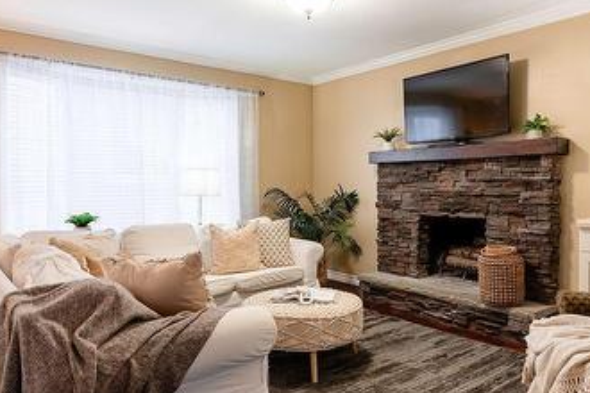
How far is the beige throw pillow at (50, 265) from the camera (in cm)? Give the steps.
Endpoints: (12, 282), (87, 272)
True size ~ 35.1 cm
Apparent size = sqrt((87 - 12)**2 + (282 - 272)**2) = 76 px
Focal length ~ 450 px
Depth = focal length * true size / apparent size = 450 * 35.1 / 76 = 207.8 cm
